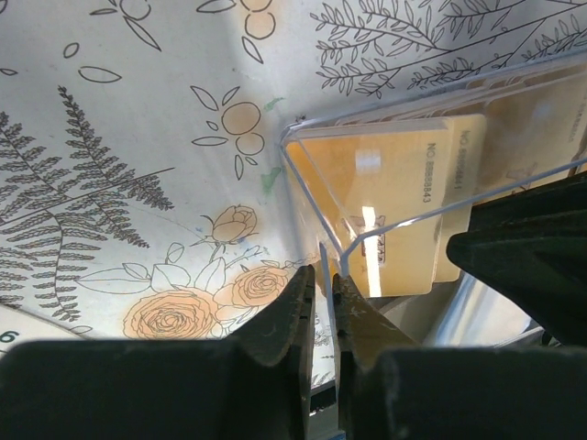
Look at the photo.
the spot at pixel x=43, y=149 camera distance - 4.7 in.
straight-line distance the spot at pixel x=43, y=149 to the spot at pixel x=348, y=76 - 3.8 in.
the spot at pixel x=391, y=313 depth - 7.5 in.
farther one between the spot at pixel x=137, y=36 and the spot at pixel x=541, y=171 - The spot at pixel x=541, y=171.
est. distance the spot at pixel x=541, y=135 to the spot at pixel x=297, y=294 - 4.7 in.
